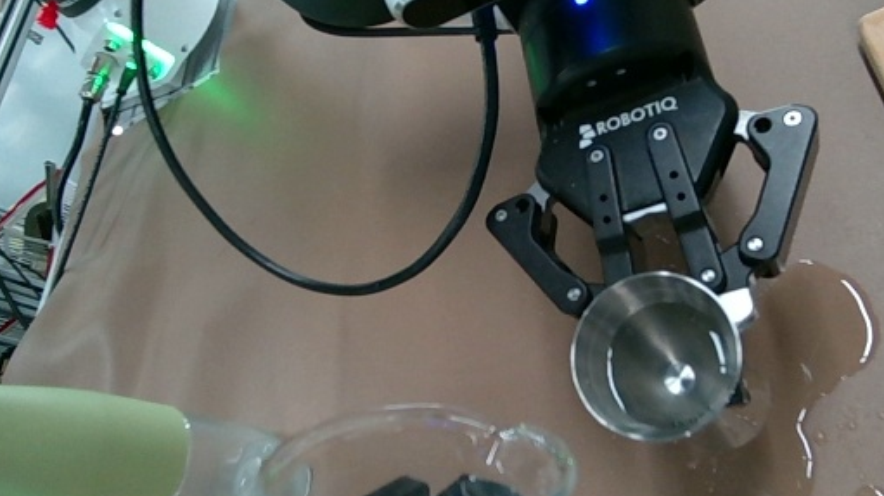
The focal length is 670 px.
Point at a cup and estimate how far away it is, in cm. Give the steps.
Pixel: (659, 358)
Edge pixels: (590, 412), (720, 304)
Size in pixels = sqrt((720 - 590)^2 + (412 - 304)^2) = 169 px
Actual size ≈ 5.3 cm
Depth = focal length * actual size / size in pixels = 670 * 5.3 / 169 = 21.0 cm
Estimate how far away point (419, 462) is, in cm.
17.6
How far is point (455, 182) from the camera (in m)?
0.502
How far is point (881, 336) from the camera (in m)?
0.314
